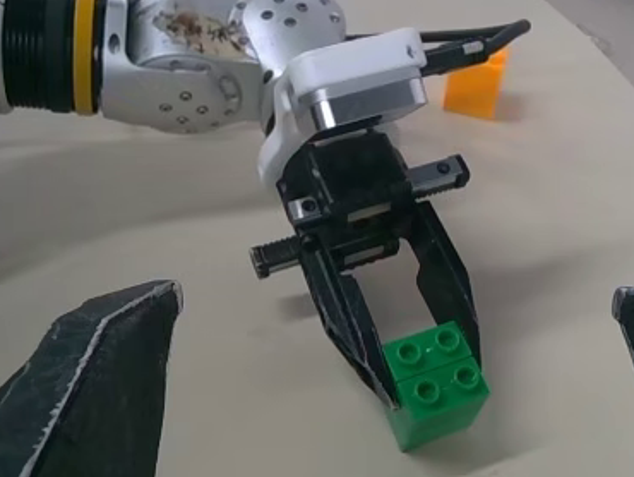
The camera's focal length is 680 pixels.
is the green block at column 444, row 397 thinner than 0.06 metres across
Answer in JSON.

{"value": true}

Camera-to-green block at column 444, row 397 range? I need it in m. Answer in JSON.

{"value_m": 0.241}

